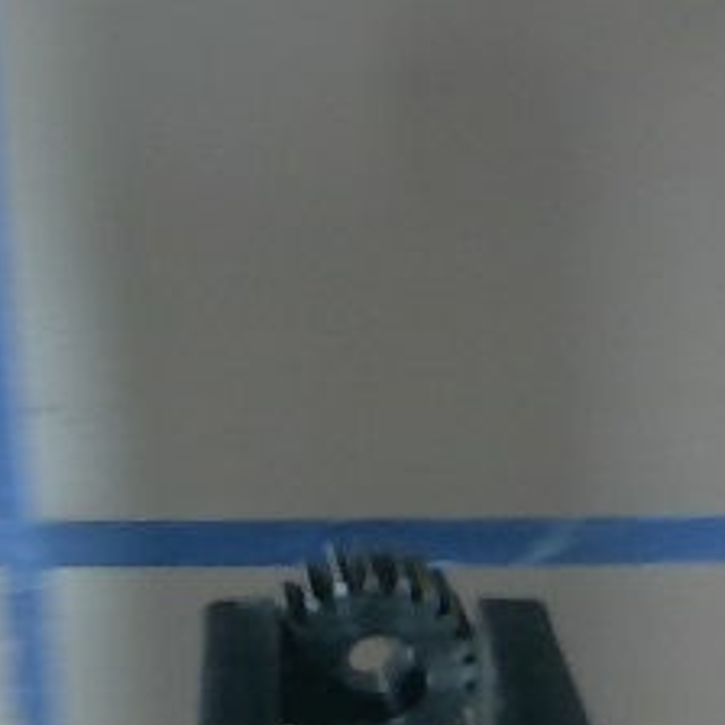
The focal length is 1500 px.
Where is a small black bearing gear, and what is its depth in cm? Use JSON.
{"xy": [383, 665], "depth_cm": 14.8}
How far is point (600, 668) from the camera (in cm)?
29.6
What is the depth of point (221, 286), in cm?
28.3
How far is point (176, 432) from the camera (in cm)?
28.9
